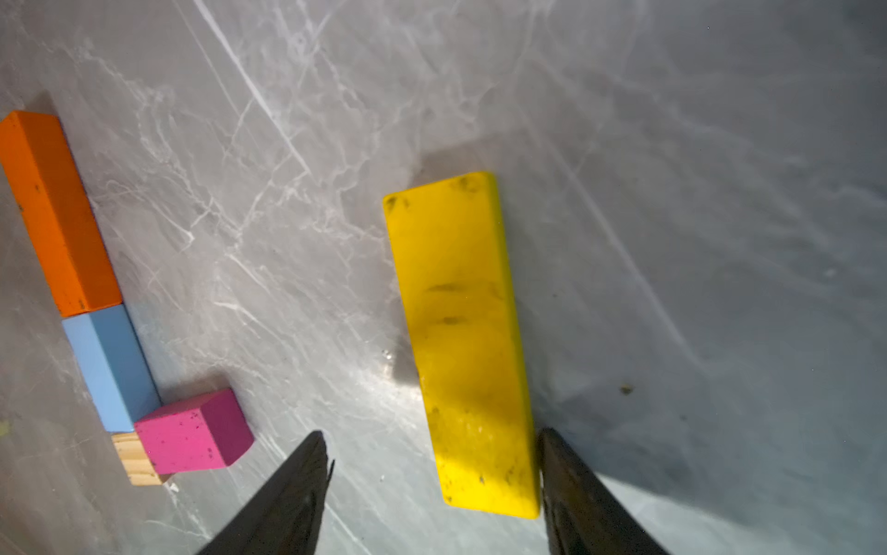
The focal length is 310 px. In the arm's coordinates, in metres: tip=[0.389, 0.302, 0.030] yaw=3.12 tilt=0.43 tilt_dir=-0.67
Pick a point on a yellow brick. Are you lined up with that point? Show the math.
Yellow brick: pixel (461, 336)
Spot straight below the gripper: (436, 448)
Gap right in the picture ≈ 0.008 m
Gap up in the picture ≈ 0.035 m
Picture right, in the arm's axes = (cos(yaw), sin(yaw)) = (cos(3.12), sin(3.12)) = (-1.000, 0.022)
Picture up, in the arm's axes = (-sin(yaw), cos(yaw)) = (-0.022, -1.000)
Move = gap right × picture right + gap up × picture up = 0.008 × (-1.000, 0.022) + 0.035 × (-0.022, -1.000) = (-0.009, -0.035) m
Goal = tip + move = (0.389, 0.302) + (-0.009, -0.035) = (0.380, 0.267) m
Distance to move = √((-0.009)² + (-0.035)²) = 0.036 m
Lined up (within 0.02 m)? 0.036 ≥ 0.02, so no
